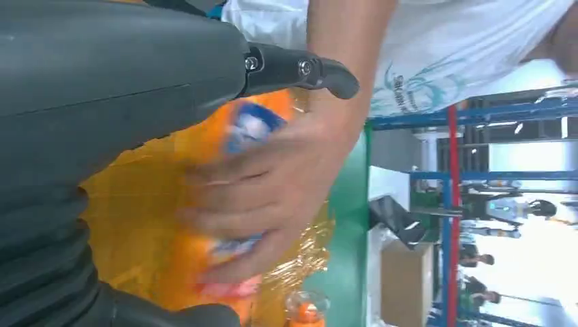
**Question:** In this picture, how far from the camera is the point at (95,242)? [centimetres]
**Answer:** 21.5

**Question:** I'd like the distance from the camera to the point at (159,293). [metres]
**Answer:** 0.255

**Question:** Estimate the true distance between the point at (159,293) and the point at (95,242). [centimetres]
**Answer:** 7.5

